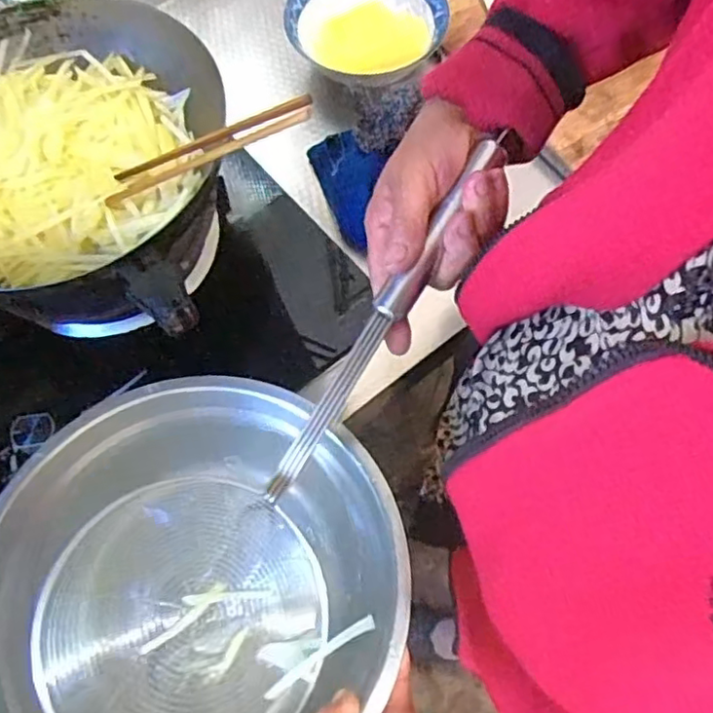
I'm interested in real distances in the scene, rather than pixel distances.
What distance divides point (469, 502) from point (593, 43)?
27.1cm

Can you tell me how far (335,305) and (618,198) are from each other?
444mm

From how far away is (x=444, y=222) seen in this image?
0.366m

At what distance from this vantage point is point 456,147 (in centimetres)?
36.7

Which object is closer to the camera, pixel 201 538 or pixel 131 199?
pixel 201 538

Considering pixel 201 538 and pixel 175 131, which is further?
pixel 175 131

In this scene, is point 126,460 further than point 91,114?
No

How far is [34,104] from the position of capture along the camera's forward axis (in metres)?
0.554

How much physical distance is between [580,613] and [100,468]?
0.302m

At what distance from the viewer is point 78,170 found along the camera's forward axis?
54.4 centimetres

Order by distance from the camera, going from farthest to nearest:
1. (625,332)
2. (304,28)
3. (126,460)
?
1. (304,28)
2. (126,460)
3. (625,332)

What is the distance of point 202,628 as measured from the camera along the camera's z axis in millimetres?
382

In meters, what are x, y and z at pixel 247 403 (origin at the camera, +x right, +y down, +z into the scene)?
(-0.074, 0.032, 0.425)

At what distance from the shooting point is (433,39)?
718 mm

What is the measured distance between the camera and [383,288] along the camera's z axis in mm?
367

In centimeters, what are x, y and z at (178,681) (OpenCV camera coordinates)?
(-10.5, 19.2, 36.6)

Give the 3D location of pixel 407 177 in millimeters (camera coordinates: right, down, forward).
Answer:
(29, -102, 365)

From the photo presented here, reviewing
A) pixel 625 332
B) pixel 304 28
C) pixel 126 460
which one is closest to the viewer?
pixel 625 332

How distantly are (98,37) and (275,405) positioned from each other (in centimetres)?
39.7

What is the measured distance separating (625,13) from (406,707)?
39.8 cm

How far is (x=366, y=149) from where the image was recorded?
64.7 centimetres

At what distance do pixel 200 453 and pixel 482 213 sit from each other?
0.799 feet

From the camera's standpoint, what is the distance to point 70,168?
1.780 feet
